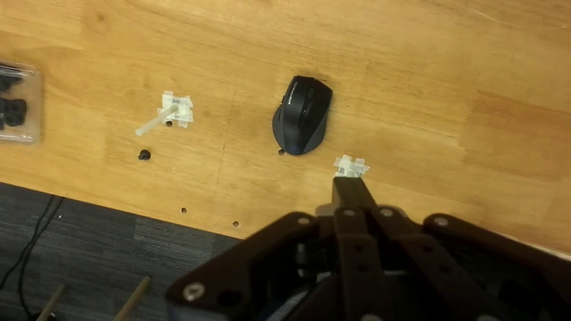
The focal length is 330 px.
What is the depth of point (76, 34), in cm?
42.0
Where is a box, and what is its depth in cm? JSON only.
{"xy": [35, 107], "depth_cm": 44.8}
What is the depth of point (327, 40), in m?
0.41
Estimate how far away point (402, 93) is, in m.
0.42
